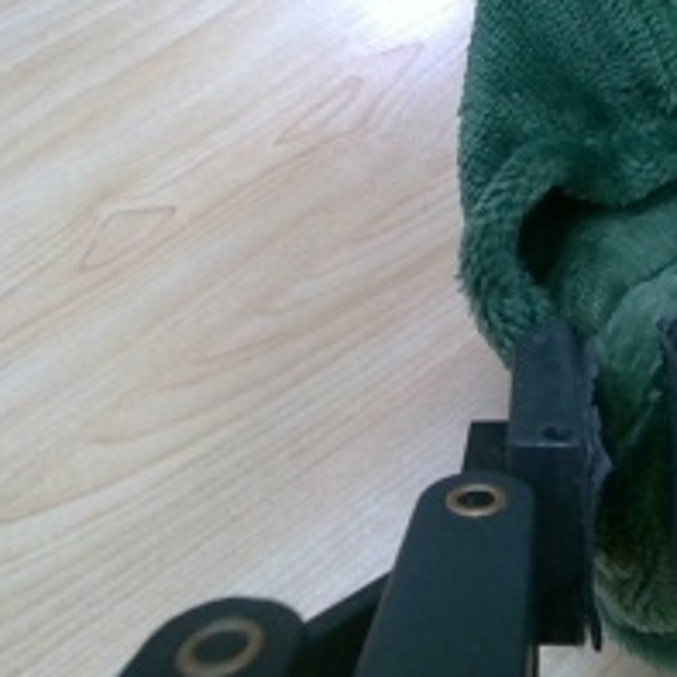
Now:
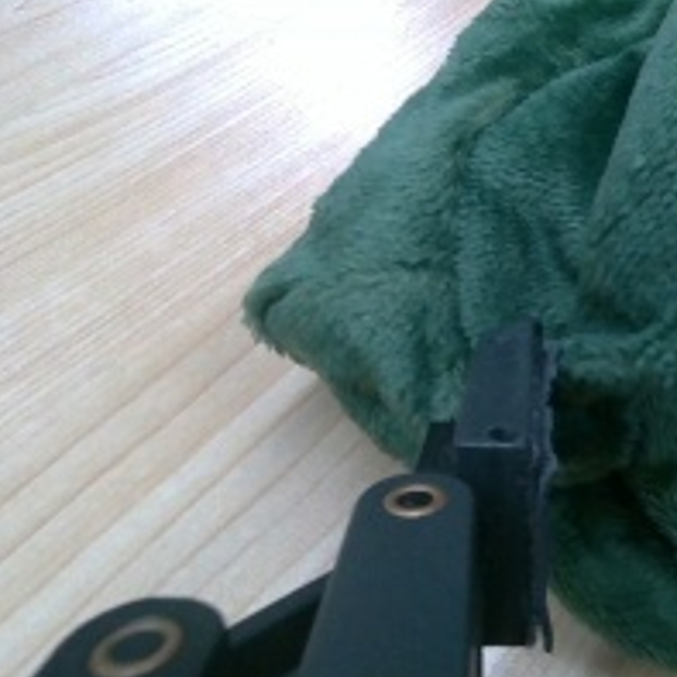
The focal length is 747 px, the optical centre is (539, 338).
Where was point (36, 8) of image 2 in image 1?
[294, 142]
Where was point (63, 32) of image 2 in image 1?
[327, 176]
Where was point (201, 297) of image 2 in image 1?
hidden
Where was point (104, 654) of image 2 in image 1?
on the gripper
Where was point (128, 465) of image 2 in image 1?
out of view
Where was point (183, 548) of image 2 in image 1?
out of view
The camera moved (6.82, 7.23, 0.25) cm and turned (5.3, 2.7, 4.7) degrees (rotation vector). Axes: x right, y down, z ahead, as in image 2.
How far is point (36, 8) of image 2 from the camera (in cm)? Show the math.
Match in image 1: (294, 142)
Lens distortion: too large to triangulate
Depth by eye ≈ 23.8 cm
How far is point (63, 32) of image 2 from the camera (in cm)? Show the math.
Match in image 1: (327, 176)
Lens distortion: small
With the camera's turn undone = (327, 176) rotated by (-5.3, -2.7, -4.7) degrees = (282, 264)
Disparity in y = 264 - 32 = 232 px
Pixels from centre = 264 - 338 = -74 px
Depth = (focal length · move down - pixels from centre · move ahead) / disparity = (747 · 7.23 - (-74) · 0.25) / 232 = (5400.81 - (-18.5)) / 232 = 5419.31 / 232 = 23.4 cm
